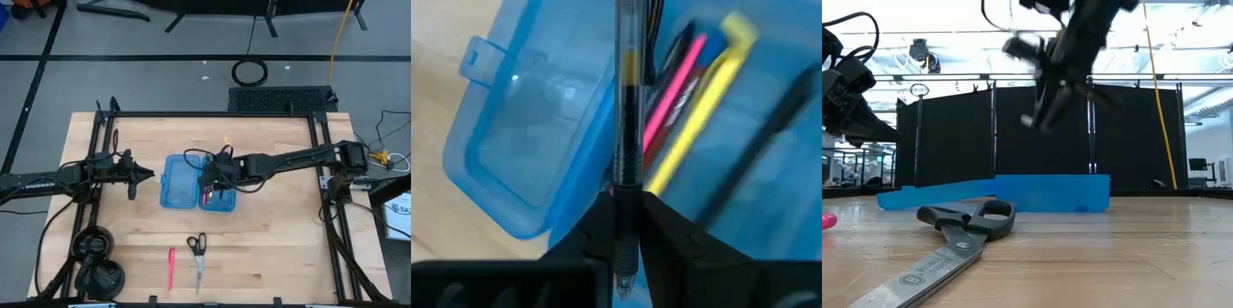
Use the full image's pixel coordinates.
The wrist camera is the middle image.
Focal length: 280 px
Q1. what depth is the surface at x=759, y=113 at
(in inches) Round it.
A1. Approximately 7 in

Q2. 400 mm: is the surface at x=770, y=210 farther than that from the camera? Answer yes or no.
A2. No

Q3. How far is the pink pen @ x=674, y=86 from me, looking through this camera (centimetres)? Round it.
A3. Approximately 19 cm

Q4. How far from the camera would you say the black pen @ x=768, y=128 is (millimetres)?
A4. Approximately 182 mm

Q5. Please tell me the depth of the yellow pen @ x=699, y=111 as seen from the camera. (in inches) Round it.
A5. Approximately 7 in

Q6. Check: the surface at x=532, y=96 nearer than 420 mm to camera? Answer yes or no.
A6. Yes

